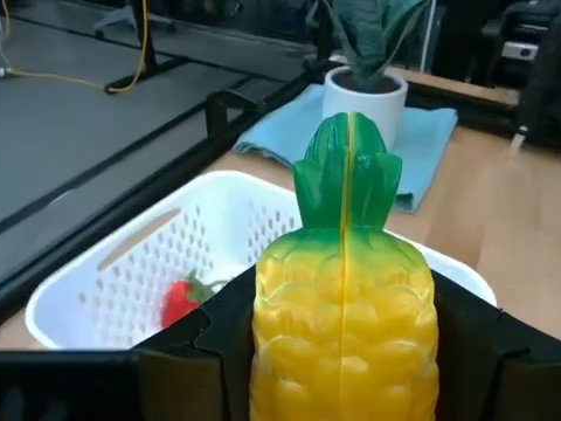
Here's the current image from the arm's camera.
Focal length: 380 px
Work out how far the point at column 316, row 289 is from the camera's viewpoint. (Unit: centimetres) Roughly 6.6 cm
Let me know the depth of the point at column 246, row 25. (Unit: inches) Roughly 133.7 in
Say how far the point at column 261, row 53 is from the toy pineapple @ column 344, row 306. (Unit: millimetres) Roughly 3395 mm
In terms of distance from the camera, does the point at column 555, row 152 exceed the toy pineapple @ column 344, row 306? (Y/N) Y
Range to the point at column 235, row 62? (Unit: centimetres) Roughly 299.3 cm
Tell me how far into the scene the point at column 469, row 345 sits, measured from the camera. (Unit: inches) Roughly 2.6 in
